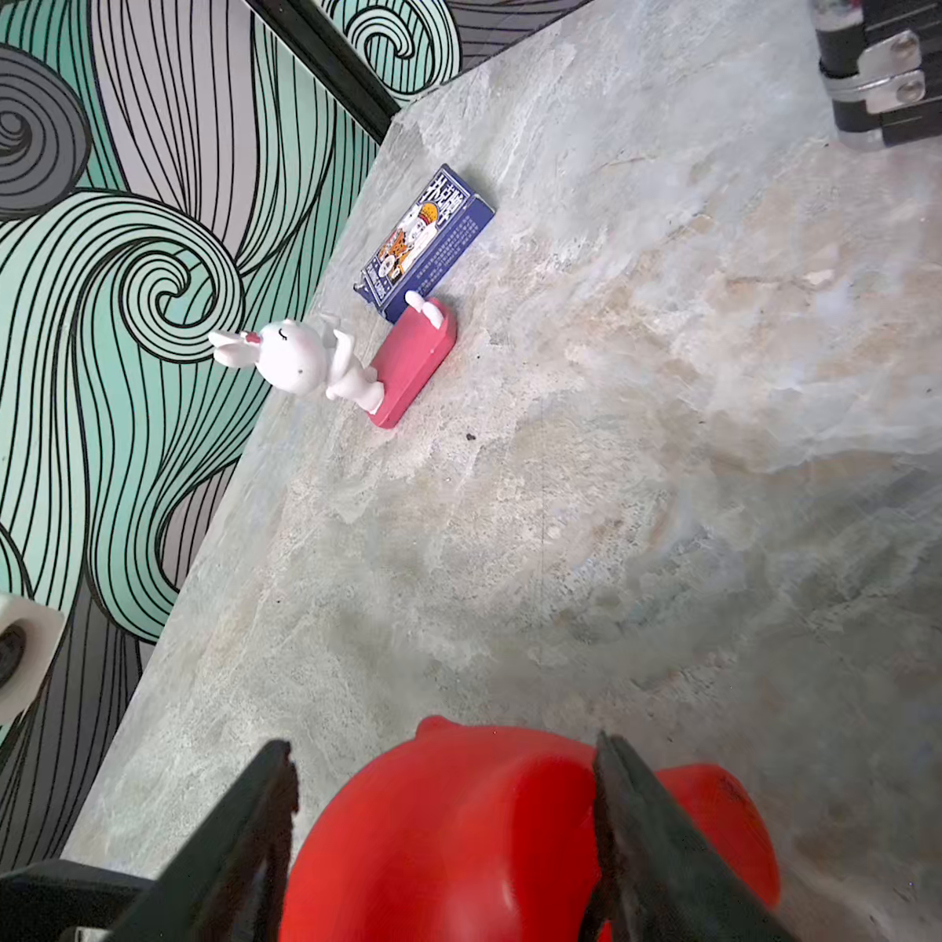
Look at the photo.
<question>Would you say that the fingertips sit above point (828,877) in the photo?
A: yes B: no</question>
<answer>A</answer>
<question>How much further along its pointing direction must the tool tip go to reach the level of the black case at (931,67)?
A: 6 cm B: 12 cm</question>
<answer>B</answer>
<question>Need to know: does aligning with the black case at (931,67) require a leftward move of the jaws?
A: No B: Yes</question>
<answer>A</answer>
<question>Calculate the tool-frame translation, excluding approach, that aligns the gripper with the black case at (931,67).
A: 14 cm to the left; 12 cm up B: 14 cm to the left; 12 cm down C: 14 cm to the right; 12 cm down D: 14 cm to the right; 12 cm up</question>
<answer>D</answer>
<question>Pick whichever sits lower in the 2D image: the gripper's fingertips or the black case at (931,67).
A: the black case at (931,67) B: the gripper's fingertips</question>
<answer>B</answer>
